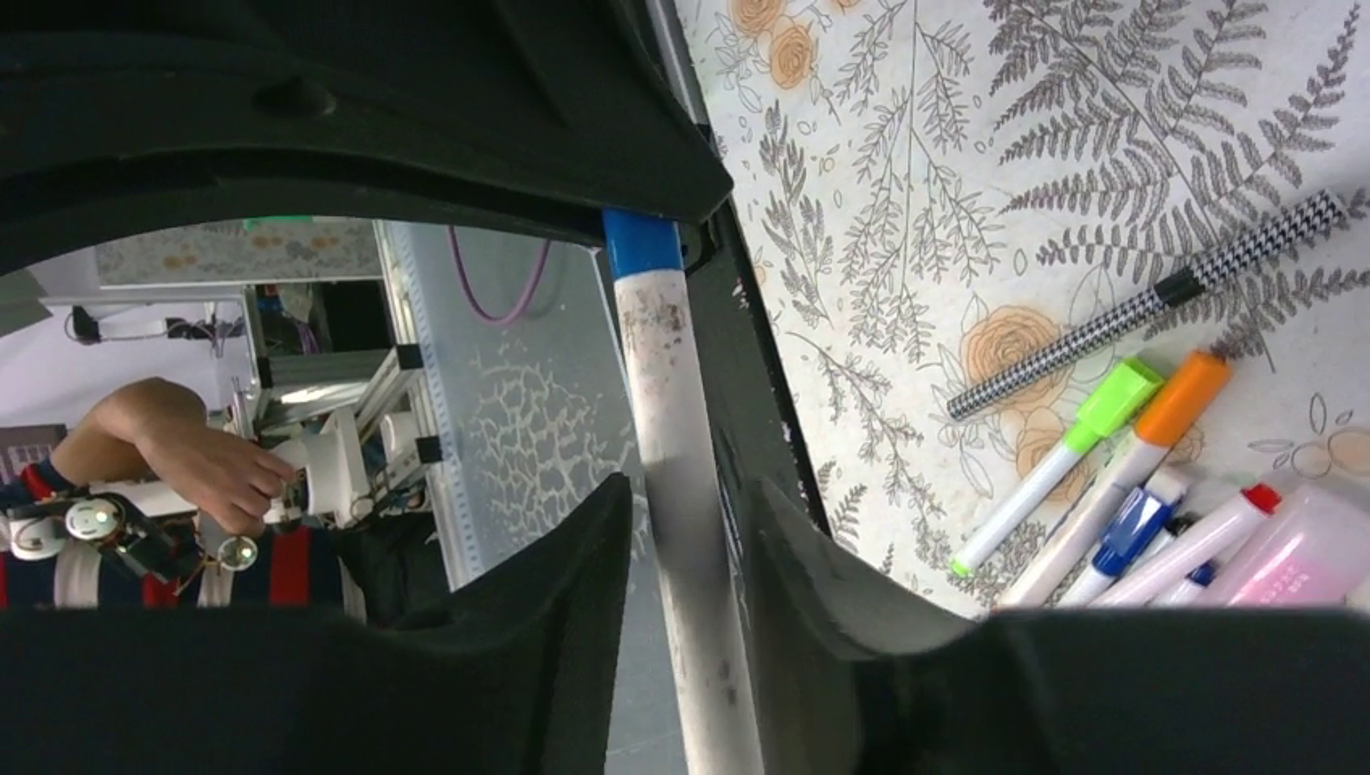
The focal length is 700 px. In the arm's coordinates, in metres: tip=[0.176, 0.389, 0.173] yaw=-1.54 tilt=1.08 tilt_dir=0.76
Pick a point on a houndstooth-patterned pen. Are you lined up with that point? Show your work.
Houndstooth-patterned pen: pixel (1320, 210)
Where the gripper would land if lowered vertically: (1051, 396)
Offset right in the image ≈ 0.069 m
Offset up in the image ≈ 0.060 m
Image right, in the arm's axes = (cos(yaw), sin(yaw)) = (cos(-1.54), sin(-1.54)) = (0.031, -1.000)
Image up, in the arm's axes = (-sin(yaw), cos(yaw)) = (1.000, 0.031)
Move = offset right × image right + offset up × image up = 0.069 × (0.031, -1.000) + 0.060 × (1.000, 0.031) = (0.062, -0.067) m
Goal = tip + move = (0.176, 0.389) + (0.062, -0.067) = (0.238, 0.322) m
Distance to move = √(0.062² + (-0.067)²) = 0.091 m
Lined up (within 0.02 m)? 0.091 ≥ 0.02, so no
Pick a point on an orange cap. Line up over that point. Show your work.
Orange cap: pixel (1191, 388)
Where the gripper would land if lowered vertically: (1051, 396)
Offset right in the image ≈ 0.045 m
Offset up in the image ≈ 0.010 m
Image right, in the arm's axes = (cos(yaw), sin(yaw)) = (cos(-1.54), sin(-1.54)) = (0.031, -1.000)
Image up, in the arm's axes = (-sin(yaw), cos(yaw)) = (1.000, 0.031)
Move = offset right × image right + offset up × image up = 0.045 × (0.031, -1.000) + 0.010 × (1.000, 0.031) = (0.011, -0.045) m
Goal = tip + move = (0.176, 0.389) + (0.011, -0.045) = (0.187, 0.344) m
Distance to move = √(0.011² + (-0.045)²) = 0.046 m
Already lined up (within 0.02 m)? 0.046 ≥ 0.02, so no
